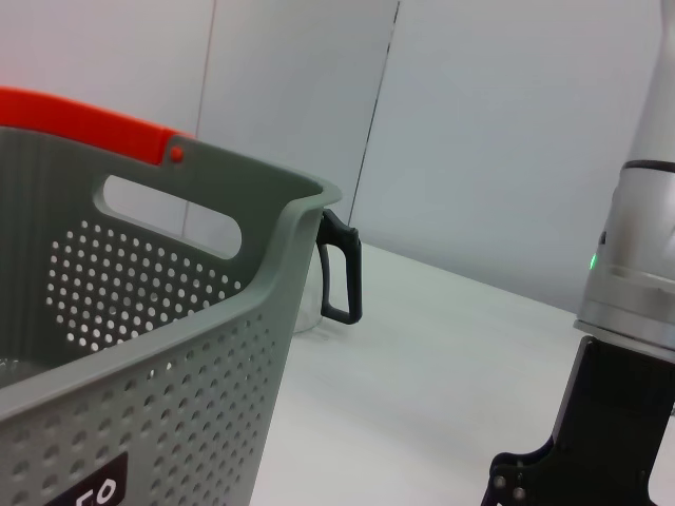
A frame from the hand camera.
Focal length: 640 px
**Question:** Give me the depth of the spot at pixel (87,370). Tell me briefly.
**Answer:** Seen from the camera, the spot at pixel (87,370) lies at a depth of 0.183 meters.

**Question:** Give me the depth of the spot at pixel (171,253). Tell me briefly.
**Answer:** Seen from the camera, the spot at pixel (171,253) lies at a depth of 0.397 meters.

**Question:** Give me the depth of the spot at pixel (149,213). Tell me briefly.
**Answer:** Seen from the camera, the spot at pixel (149,213) lies at a depth of 0.582 meters.

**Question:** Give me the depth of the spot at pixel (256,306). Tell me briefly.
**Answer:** Seen from the camera, the spot at pixel (256,306) lies at a depth of 0.258 meters.

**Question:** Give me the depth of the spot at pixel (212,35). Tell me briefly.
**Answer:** Seen from the camera, the spot at pixel (212,35) lies at a depth of 0.582 meters.

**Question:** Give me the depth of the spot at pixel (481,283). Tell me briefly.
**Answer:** Seen from the camera, the spot at pixel (481,283) lies at a depth of 0.881 meters.

